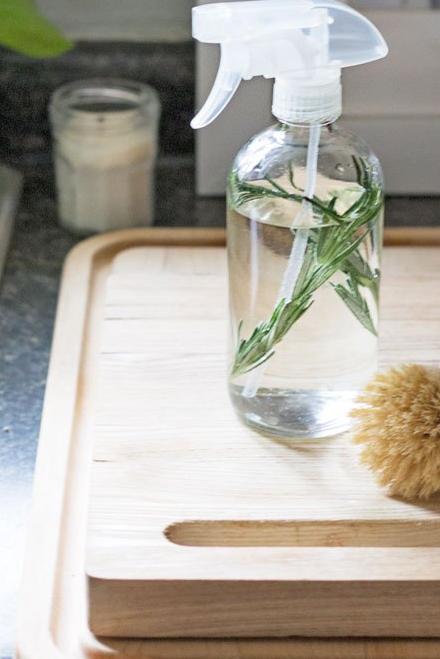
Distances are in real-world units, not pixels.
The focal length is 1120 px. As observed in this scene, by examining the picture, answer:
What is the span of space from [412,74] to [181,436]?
471 millimetres

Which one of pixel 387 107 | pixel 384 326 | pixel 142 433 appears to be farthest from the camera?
pixel 387 107

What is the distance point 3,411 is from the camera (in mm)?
741

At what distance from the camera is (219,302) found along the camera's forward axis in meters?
0.80

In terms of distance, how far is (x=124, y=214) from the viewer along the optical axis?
95cm

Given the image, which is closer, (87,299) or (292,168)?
(292,168)

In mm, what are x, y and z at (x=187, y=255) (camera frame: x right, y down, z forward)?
(-26, -59, 883)

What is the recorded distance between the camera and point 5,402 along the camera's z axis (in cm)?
75

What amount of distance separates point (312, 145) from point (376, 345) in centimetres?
14

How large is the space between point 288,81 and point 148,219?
402 millimetres

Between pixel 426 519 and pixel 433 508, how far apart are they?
1 cm

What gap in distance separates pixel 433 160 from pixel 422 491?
475 mm

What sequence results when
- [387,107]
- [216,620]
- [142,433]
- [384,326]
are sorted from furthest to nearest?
[387,107] → [384,326] → [142,433] → [216,620]

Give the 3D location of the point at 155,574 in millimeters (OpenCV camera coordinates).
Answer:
(-32, 121, 555)

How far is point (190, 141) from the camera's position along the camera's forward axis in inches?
42.5

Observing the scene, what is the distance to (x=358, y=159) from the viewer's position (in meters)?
0.63

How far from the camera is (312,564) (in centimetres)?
57

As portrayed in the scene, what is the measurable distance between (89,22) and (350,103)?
0.27 m

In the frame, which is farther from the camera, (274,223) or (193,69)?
(193,69)

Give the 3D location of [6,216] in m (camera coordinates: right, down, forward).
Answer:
(-0.19, -0.10, 0.97)

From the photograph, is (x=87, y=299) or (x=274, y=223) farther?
(x=87, y=299)

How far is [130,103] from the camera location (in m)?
0.99

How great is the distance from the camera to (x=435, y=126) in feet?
3.26
